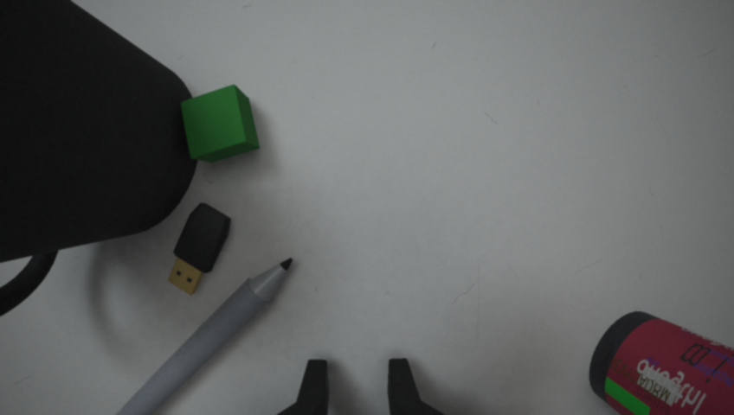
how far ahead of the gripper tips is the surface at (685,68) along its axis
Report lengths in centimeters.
4.9 centimeters or so.
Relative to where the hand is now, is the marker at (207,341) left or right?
Easy: left.
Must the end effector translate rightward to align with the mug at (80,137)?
No
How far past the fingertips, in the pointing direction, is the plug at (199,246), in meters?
0.013 meters ahead.
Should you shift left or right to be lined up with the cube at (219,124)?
That's left.
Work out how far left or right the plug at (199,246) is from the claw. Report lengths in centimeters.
I'd say 6.0 centimeters left.
